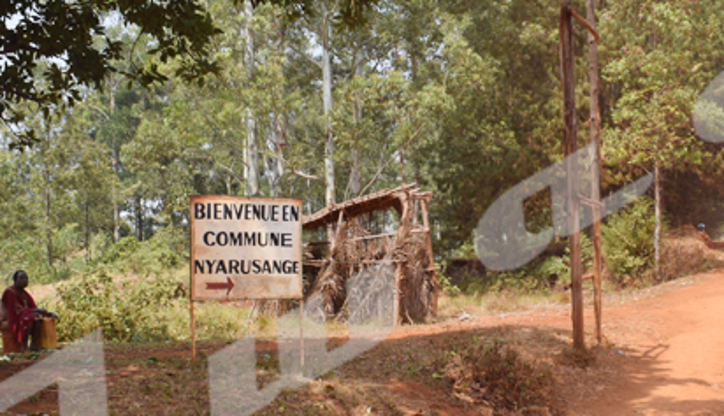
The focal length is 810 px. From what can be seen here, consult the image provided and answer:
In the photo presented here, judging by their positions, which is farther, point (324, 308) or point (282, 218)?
point (324, 308)

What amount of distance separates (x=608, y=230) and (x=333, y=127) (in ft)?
29.3

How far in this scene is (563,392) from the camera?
9997 mm

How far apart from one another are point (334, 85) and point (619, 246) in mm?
13289

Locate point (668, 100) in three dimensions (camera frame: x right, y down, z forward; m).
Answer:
(7.88, -2.74, 20.62)

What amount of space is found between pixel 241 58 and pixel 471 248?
385 inches

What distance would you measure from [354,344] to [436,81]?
1526cm

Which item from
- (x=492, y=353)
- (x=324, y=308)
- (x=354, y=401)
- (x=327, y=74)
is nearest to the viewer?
(x=354, y=401)

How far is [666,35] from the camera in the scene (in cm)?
2188

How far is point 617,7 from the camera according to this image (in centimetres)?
2284

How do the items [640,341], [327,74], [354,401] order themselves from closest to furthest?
[354,401] → [640,341] → [327,74]

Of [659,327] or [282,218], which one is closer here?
[282,218]

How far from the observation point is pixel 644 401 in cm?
975

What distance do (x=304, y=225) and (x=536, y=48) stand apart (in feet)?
39.9

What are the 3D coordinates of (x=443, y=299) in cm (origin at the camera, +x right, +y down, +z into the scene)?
(208, 233, 2029)

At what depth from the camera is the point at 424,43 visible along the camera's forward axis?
26958mm

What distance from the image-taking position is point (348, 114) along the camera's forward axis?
24980 mm

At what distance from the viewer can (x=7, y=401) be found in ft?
22.4

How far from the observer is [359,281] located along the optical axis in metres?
16.1

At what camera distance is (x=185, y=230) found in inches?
1586

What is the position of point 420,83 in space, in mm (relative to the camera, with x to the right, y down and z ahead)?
(2014, -4160, 27580)

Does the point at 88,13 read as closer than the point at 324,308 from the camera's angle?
Yes

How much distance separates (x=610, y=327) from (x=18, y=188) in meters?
27.4
